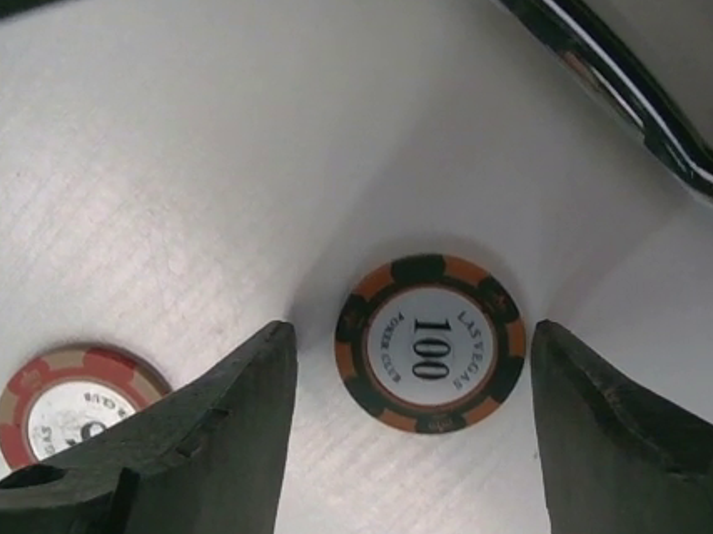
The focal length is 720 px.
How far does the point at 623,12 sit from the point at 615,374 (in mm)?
70

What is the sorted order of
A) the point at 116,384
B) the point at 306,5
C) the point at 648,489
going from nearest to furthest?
the point at 648,489, the point at 306,5, the point at 116,384

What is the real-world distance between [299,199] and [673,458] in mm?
92

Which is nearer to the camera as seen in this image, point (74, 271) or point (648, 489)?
point (648, 489)

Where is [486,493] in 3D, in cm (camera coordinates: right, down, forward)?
(3.0, 5.1, 16.2)

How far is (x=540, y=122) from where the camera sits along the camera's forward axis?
139 millimetres

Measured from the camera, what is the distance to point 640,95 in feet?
0.414

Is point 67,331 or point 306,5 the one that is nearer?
point 306,5

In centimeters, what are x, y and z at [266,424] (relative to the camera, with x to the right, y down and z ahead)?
(-1.4, 2.6, 12.1)

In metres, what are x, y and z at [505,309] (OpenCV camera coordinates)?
(0.031, 0.009, 0.149)

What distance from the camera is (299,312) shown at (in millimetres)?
154

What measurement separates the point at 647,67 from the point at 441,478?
0.321ft

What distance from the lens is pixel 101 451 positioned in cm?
8.5

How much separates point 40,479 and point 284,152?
8.5cm

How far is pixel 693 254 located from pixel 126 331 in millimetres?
121

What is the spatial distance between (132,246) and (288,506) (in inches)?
2.68

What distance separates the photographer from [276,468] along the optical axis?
0.427 feet

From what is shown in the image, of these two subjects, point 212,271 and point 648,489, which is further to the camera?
point 212,271

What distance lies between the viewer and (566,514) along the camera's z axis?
114 millimetres

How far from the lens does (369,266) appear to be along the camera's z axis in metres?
0.150

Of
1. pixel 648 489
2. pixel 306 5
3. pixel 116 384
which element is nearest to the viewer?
pixel 648 489

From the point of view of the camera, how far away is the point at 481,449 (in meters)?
0.159

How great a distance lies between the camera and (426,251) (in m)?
0.148
